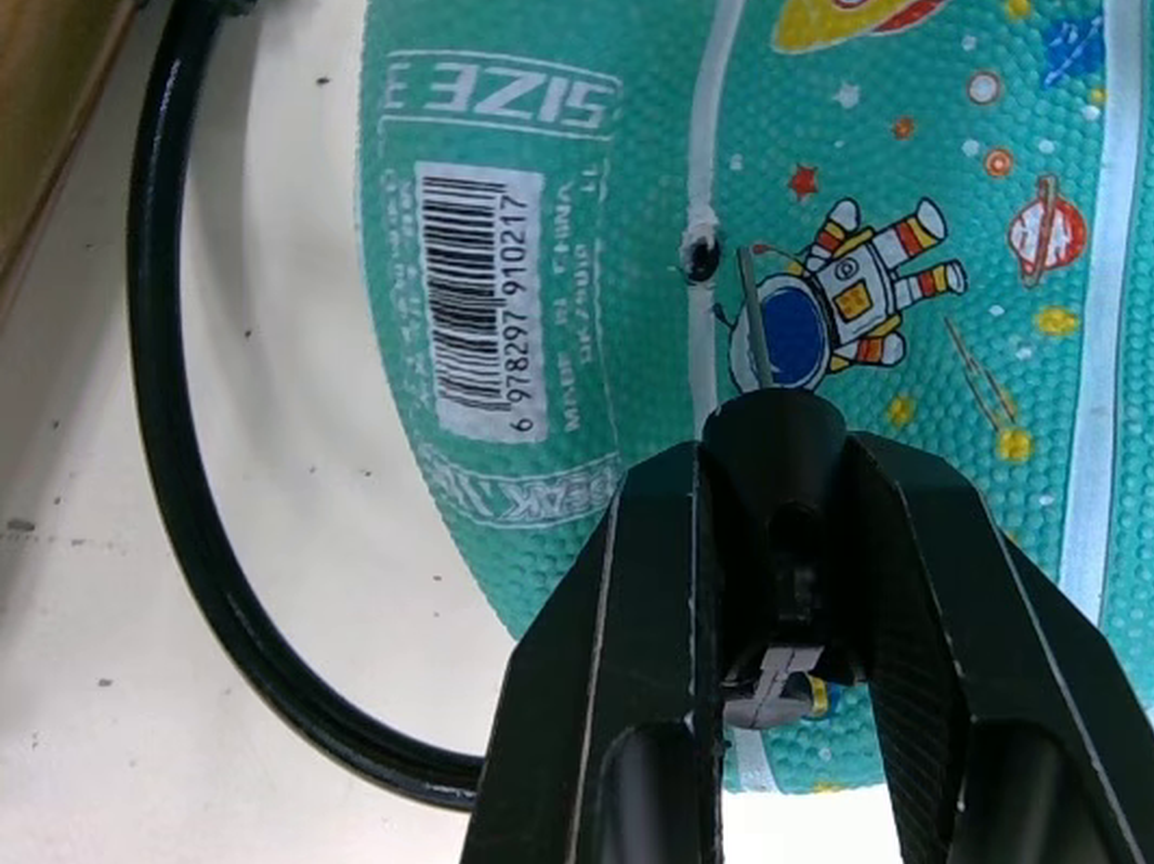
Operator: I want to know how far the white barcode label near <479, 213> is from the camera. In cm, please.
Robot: That's 9.2 centimetres.
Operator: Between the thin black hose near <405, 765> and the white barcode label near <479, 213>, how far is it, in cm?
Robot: approx 7.3 centimetres
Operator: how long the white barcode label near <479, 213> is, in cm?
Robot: About 3.1 centimetres, I think.
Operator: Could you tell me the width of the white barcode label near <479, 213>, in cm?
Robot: Maybe 1.2 centimetres.
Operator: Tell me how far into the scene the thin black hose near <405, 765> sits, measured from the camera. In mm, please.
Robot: Somewhere near 111 millimetres.
